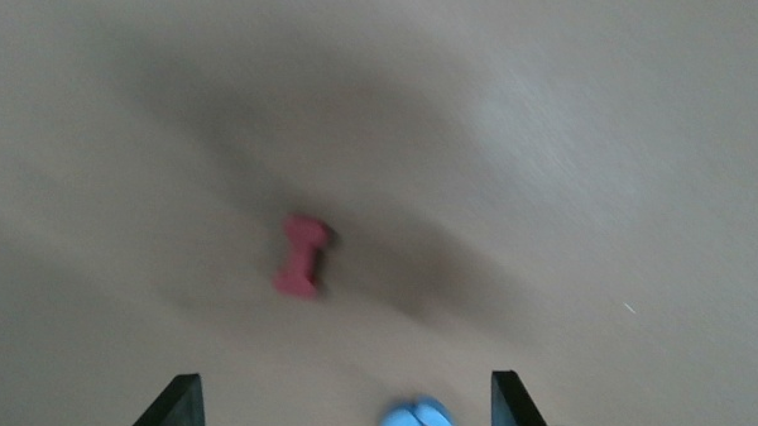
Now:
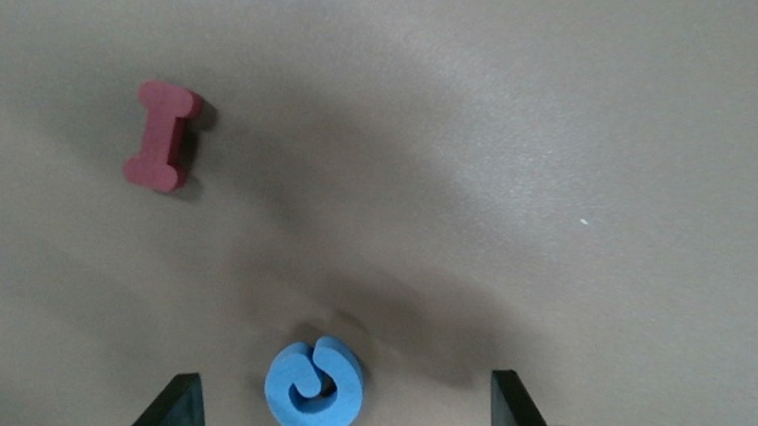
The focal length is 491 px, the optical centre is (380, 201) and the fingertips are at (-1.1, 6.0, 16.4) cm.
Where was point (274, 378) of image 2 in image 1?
out of view
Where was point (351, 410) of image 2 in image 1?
out of view
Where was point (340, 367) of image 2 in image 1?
[436, 419]
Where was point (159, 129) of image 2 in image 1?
[300, 256]
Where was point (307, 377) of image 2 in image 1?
out of view
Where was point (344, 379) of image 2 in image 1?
out of view
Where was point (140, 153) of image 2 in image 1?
[287, 273]
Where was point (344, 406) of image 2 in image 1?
out of view
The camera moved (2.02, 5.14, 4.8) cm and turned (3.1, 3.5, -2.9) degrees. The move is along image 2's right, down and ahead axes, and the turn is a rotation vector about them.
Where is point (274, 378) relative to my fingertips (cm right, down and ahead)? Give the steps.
Match in image 1: out of view, so can't triangulate
Estimated depth ≈ 15.2 cm
Right of the camera = (x - centre x) × depth / focal length = (274 - 380) × 15.2 / 491 = -3.3 cm
Down from the camera = (y - centre y) × depth / focal length = (378 - 201) × 15.2 / 491 = 5.5 cm
From the fingertips = (right, down, depth) - fingertips = (-3.3, 5.5, 15.2) - (-1.1, 6.0, 16.4) = (-2.2, -0.5, -1.2) cm
Between the fingers? maybe
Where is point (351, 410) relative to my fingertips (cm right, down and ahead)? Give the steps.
Match in image 1: out of view, so can't triangulate
Estimated depth ≈ 15.1 cm
Right of the camera = (x - centre x) × depth / focal length = (351 - 380) × 15.1 / 491 = -0.9 cm
Down from the camera = (y - centre y) × depth / focal length = (410 - 201) × 15.1 / 491 = 6.4 cm
From the fingertips = (right, down, depth) - fingertips = (-0.9, 6.4, 15.1) - (-1.1, 6.0, 16.4) = (0.2, 0.4, -1.3) cm
Between the fingers? yes
